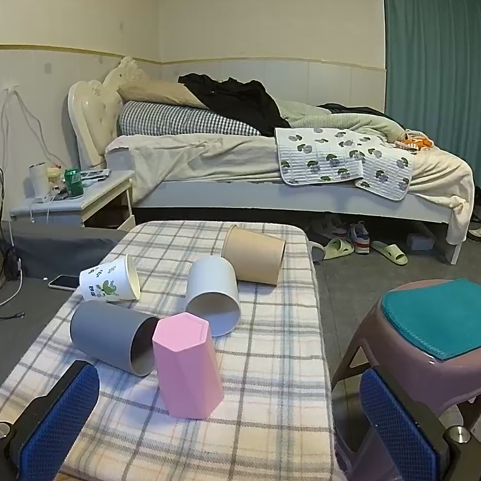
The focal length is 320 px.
Prompt: Which direction, right or left, is a sideways-moving arm going if it passes over the tan cup at pixel (256,254) before the leaf-printed paper cup at pixel (109,279)?
Response: Left.

Prompt: If the gripper were lined up over the tan cup at pixel (256,254) but meant to reach the grey cup at pixel (113,336), which way should it shift in the image, left or right?
Response: Left.

Prompt: If the white cup at pixel (212,295) rolls and bumps the leaf-printed paper cup at pixel (109,279), does the leaf-printed paper cup at pixel (109,279) get pushed right or left as the camera sees it?
Response: Left.

Prompt: If the white cup at pixel (212,295) is nudged a bit to the right in the camera view, does the horizontal gap between it and the grey cup at pixel (113,336) shrink?
Response: No.

Prompt: Would turning the camera right reduce the error in centring the teal cushion at pixel (435,340)?
Response: Yes.

